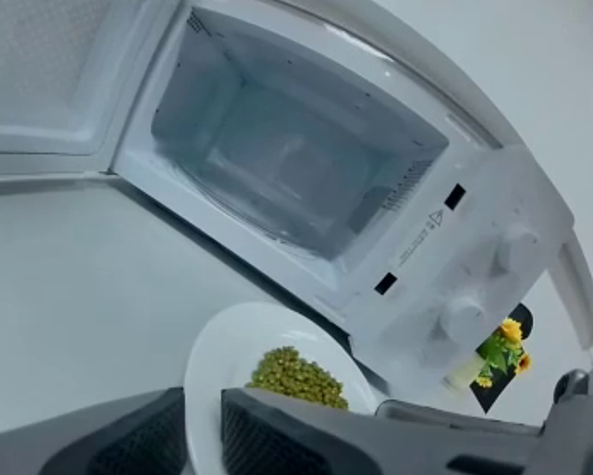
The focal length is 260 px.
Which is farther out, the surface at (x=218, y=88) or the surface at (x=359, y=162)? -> surface at (x=359, y=162)
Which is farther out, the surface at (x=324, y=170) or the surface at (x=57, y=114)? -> surface at (x=324, y=170)
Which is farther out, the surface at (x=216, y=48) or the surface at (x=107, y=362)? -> surface at (x=216, y=48)
